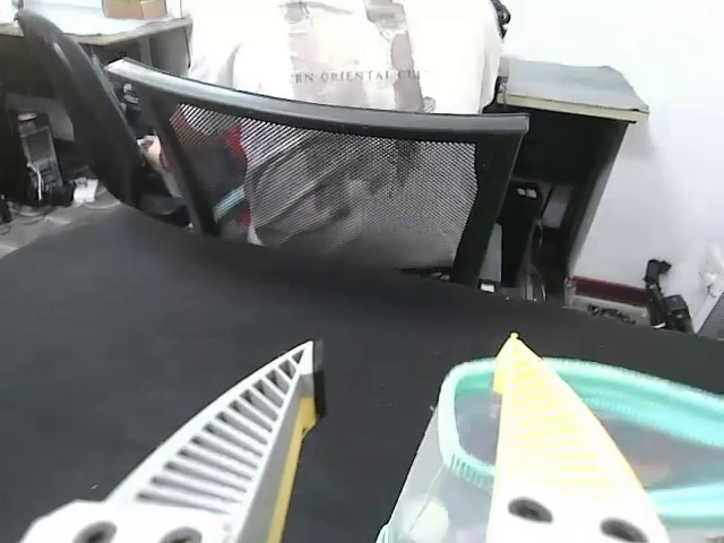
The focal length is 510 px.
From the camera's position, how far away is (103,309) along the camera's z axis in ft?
1.516

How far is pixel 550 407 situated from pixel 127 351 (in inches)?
15.58

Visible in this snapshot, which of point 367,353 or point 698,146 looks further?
point 698,146

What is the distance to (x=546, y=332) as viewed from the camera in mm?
487

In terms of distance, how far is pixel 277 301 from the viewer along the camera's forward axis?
0.490 m

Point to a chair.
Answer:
[338,170]

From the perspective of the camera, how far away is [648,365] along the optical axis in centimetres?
46.2

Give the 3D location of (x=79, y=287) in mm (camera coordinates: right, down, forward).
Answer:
(-252, 22, 483)

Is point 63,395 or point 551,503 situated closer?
point 551,503

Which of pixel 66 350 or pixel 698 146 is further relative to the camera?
pixel 698 146

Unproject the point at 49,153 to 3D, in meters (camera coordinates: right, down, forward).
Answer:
(-1.056, -0.392, 1.817)

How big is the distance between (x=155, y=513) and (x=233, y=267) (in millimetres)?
466

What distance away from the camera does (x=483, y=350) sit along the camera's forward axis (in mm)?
460

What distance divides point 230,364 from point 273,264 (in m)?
0.145

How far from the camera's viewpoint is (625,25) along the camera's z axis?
4.513 feet

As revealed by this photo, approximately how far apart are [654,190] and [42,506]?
168.8 cm

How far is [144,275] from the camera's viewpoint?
19.95 inches

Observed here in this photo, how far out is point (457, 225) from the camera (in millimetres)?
611
